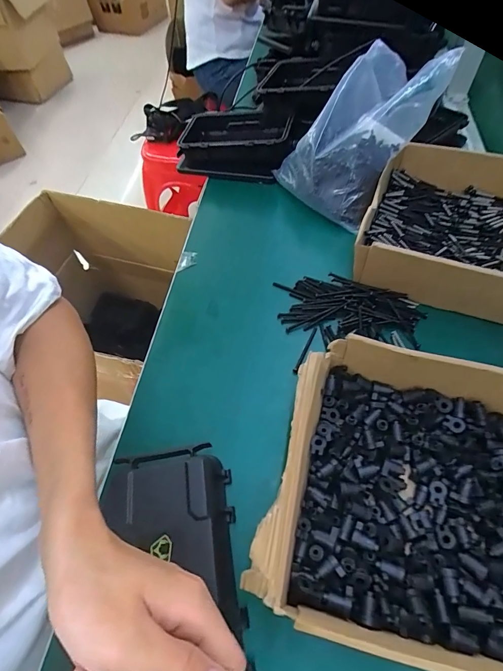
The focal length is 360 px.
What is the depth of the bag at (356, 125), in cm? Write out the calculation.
Edges: (462, 47), (345, 229)
Physical size ≈ 29.1 cm
Size in the image = √((462 − 345)² + (229 − 47)²) = 216 px
Distance = focal length × physical size / size in the image = 360 × 29.1 / 216 = 48.5 cm
